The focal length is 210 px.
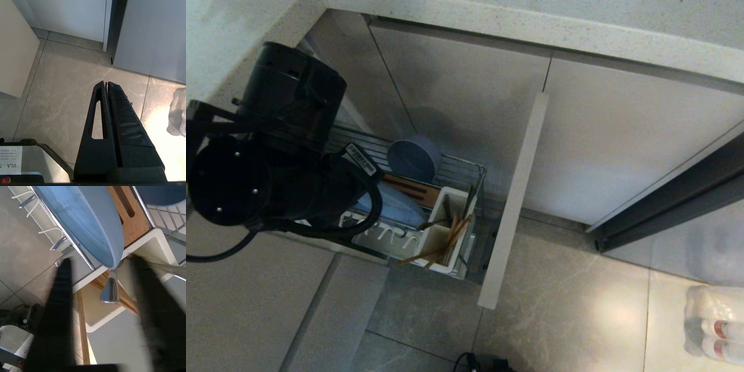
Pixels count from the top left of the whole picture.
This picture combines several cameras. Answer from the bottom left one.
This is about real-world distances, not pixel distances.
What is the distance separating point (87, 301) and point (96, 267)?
6.0cm

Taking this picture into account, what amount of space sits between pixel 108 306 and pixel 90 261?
0.218 feet

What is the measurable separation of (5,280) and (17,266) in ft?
0.260

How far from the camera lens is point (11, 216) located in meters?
0.759

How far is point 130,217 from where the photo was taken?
0.239 m

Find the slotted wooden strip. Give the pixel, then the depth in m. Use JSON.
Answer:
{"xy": [125, 202], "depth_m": 0.234}

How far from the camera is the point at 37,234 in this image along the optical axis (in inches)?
31.93

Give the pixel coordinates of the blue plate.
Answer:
[79, 208]

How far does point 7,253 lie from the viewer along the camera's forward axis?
0.812 metres

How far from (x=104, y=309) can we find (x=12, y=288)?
68.7 cm

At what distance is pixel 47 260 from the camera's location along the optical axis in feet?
2.815

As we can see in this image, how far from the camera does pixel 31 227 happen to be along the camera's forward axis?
793 mm

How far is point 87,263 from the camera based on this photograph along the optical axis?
0.842 ft

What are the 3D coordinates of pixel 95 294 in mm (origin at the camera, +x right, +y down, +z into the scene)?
(2, 21, 293)

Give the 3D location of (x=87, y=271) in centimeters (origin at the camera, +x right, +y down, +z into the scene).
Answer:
(-0.7, -0.9, 25.7)

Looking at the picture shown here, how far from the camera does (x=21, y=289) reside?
2.898 ft
